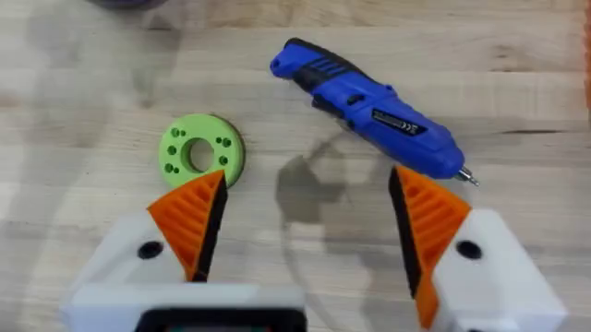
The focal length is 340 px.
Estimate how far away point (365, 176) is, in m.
0.35
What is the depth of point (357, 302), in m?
0.36
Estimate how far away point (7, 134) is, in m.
0.41
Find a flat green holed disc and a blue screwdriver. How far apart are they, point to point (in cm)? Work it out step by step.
Flat green holed disc: at (201, 151), depth ≈ 37.4 cm
Blue screwdriver: at (369, 104), depth ≈ 31.0 cm
Difference in the image plane ≈ 17.8 cm
Depth difference = 37.4 - 31.0 = 6.4 cm
Straight-line distance = sqrt(difference in the image plane^2 + depth difference^2) = sqrt(17.8^2 + 6.4^2) = 18.9 cm
